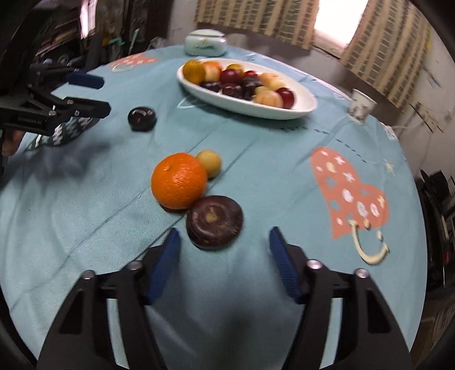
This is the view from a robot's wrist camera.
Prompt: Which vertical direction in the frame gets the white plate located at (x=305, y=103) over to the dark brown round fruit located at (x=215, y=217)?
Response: down

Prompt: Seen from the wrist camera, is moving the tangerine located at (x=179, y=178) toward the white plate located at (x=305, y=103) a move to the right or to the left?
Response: right

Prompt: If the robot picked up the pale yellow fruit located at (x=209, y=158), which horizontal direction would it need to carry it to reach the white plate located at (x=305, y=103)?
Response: right

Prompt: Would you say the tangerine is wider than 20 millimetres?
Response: yep

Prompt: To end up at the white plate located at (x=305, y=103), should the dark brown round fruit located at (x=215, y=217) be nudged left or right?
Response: right

